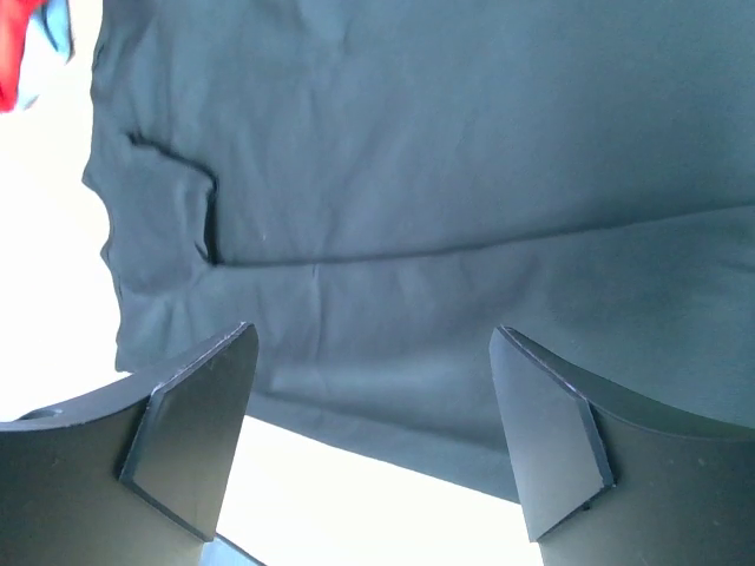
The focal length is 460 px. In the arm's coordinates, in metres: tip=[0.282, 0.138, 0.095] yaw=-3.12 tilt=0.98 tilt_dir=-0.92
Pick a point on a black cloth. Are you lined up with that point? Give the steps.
Black cloth: at (413, 177)
Going straight down, the gripper lands at: (491, 305)
Offset right in the image ~ -0.043 m
Offset up in the image ~ 0.058 m
Image right, in the arm's axes = (cos(yaw), sin(yaw)) = (cos(-3.12), sin(-3.12)) = (-1.000, -0.022)
Image up, in the arm's axes = (-sin(yaw), cos(yaw)) = (0.022, -1.000)
Move = offset right * image right + offset up * image up = -0.043 * (-1.000, -0.022) + 0.058 * (0.022, -1.000) = (0.044, -0.057) m
New position = tip + move = (0.282, 0.138) + (0.044, -0.057) = (0.326, 0.081) m
Distance to move = sqrt(0.044**2 + (-0.057)**2) = 0.072 m
Lined up (within 0.02 m)? 0.072 >= 0.02, so no
